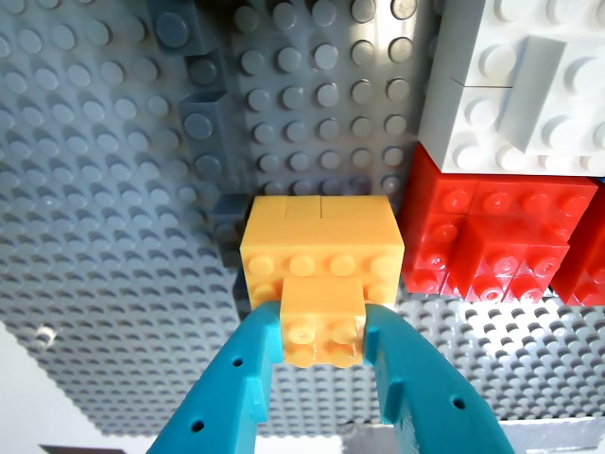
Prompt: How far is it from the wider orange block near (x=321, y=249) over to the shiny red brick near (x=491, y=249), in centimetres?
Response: Around 3.2 cm, point to point.

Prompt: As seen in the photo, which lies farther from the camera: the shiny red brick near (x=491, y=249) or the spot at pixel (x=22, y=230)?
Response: My answer is the spot at pixel (x=22, y=230).

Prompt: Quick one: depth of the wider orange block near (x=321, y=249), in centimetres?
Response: Somewhere near 6.9 cm.

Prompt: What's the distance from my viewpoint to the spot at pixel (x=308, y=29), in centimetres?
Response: Maybe 6.7 cm.

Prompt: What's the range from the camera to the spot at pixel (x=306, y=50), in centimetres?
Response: It's 7.0 cm away.

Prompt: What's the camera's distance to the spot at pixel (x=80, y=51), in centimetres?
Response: Close to 7.1 cm.

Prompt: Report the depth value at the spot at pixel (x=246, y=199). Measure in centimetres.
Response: The camera is 7.8 cm from the spot at pixel (x=246, y=199).

